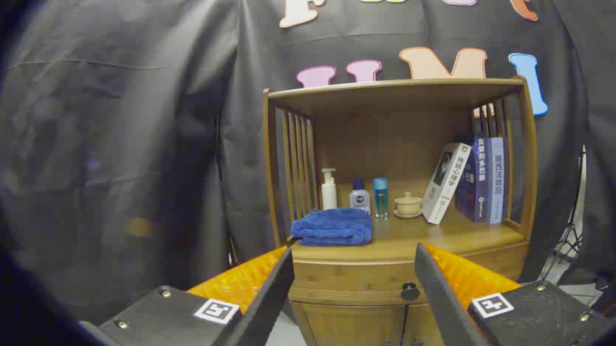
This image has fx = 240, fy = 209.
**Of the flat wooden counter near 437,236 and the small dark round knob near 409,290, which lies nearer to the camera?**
Closer: the small dark round knob

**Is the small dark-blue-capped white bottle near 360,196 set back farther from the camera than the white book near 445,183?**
yes

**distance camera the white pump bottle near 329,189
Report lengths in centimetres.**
The camera is 73.3 centimetres from the white pump bottle near 329,189.

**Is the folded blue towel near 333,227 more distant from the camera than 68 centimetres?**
no

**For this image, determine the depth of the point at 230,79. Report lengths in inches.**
33.6 inches from the camera.

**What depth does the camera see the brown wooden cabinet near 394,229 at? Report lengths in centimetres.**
The brown wooden cabinet near 394,229 sits about 58.6 centimetres away.

